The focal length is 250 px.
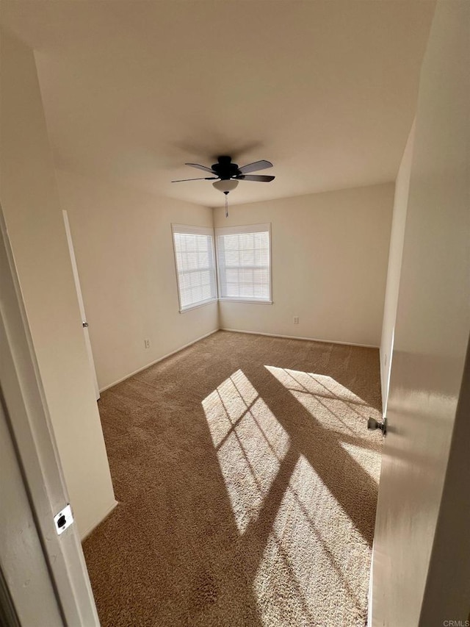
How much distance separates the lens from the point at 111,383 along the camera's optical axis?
318 cm

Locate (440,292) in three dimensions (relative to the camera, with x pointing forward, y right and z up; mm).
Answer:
(415, 336, 34)

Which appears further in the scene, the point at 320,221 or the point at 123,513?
the point at 320,221

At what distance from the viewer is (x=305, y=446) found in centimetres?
204

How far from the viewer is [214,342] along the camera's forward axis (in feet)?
15.1

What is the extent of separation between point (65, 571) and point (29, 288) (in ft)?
3.47

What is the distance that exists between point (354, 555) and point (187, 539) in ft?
2.90

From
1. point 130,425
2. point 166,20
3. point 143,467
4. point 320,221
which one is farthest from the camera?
point 320,221

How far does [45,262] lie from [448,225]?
1.48 metres

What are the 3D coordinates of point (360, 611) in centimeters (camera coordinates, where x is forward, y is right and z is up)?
(112, 55, -130)

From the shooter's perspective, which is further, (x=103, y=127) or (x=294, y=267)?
(x=294, y=267)

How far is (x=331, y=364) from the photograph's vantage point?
11.5 feet

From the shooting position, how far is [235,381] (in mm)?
3125

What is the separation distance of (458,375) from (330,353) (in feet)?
12.5

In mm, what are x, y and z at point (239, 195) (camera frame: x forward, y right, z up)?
(3904, 73, 1804)

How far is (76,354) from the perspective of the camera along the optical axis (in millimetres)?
1372

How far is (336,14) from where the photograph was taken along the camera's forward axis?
1.02 meters

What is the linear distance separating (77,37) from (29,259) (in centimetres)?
98

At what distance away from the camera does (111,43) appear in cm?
114

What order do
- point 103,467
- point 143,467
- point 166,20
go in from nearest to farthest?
point 166,20
point 103,467
point 143,467

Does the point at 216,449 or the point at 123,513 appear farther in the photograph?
the point at 216,449

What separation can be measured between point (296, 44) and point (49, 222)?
1.41 meters

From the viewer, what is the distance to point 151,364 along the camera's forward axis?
3732 millimetres
